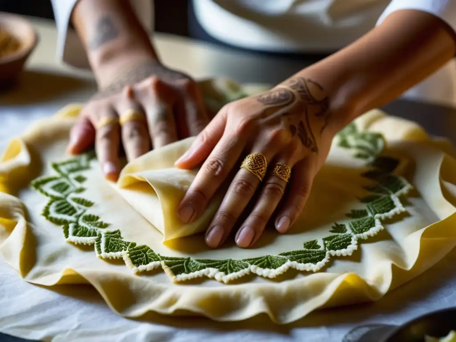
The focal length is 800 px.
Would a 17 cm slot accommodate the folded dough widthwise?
yes
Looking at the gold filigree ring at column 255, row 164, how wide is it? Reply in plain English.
It measures about 2.0 cm.
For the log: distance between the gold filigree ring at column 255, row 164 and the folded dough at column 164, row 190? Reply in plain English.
7.4 cm or so.
